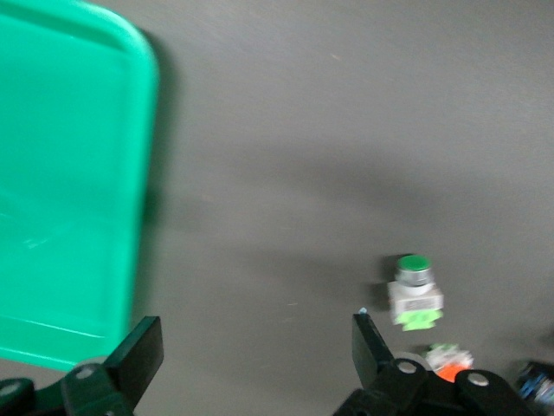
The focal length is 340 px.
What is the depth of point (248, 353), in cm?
35.9
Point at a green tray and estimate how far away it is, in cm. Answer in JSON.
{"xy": [80, 71], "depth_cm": 25.7}
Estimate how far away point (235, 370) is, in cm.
36.9
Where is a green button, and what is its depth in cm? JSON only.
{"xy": [414, 263], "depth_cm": 29.5}
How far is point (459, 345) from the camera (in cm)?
34.5
